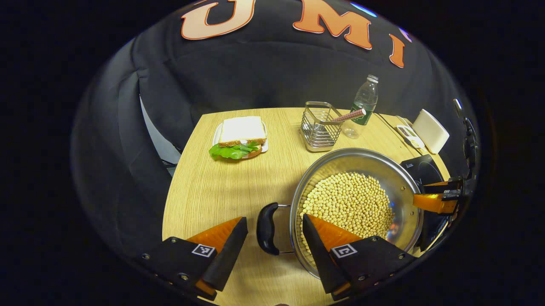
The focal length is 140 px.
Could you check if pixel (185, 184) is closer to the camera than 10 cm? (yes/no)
no
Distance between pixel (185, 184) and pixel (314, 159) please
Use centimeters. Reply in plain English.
It's about 26.7 cm.
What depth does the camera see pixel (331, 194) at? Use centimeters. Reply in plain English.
Somewhere near 20.9 cm.
